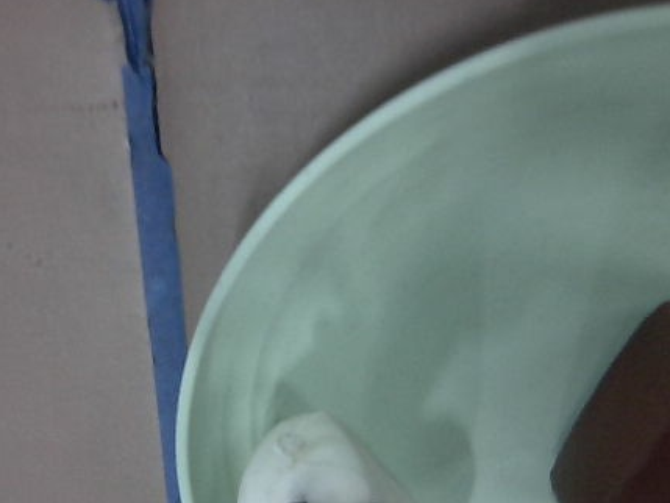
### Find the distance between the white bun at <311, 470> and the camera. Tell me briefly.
Its depth is about 16.3 cm.

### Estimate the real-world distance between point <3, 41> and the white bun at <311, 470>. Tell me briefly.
Estimated: 13.2 cm.

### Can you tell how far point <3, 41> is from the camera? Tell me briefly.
About 18.1 cm from the camera.

